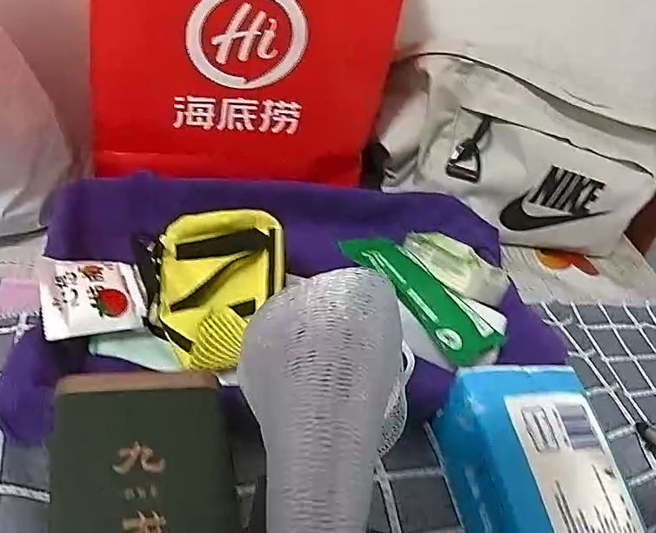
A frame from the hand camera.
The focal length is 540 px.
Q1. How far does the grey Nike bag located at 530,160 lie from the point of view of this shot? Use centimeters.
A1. 46.8 centimeters.

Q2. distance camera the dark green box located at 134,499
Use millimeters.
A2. 184 millimeters.

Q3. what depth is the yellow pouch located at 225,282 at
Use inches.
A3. 12.0 inches.

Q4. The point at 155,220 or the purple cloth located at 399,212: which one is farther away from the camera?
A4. The purple cloth located at 399,212.

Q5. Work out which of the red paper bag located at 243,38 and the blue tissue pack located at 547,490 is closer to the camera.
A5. The blue tissue pack.

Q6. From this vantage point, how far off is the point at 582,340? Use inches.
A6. 16.9 inches.

